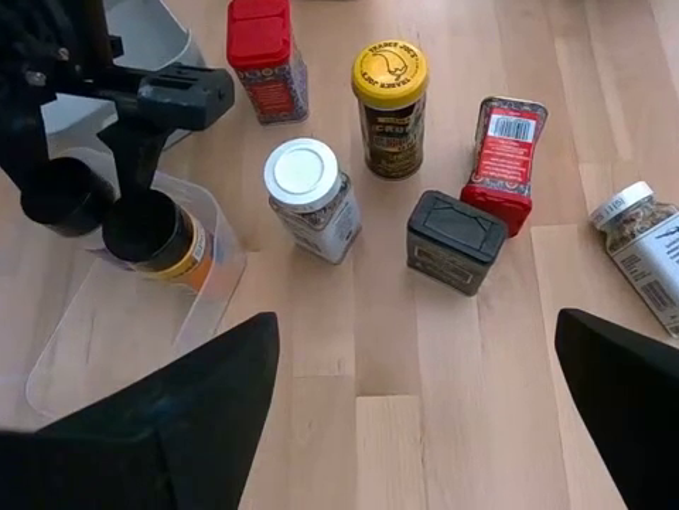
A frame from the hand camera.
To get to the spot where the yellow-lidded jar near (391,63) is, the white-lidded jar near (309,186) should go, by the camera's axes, 0.05 m to the right, 0.08 m up and 0.02 m forward.
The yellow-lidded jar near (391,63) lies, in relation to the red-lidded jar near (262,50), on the right side of it in the image.
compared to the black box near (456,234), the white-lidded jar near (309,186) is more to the left in this shot.
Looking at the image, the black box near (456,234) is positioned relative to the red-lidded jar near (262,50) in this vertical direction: down.
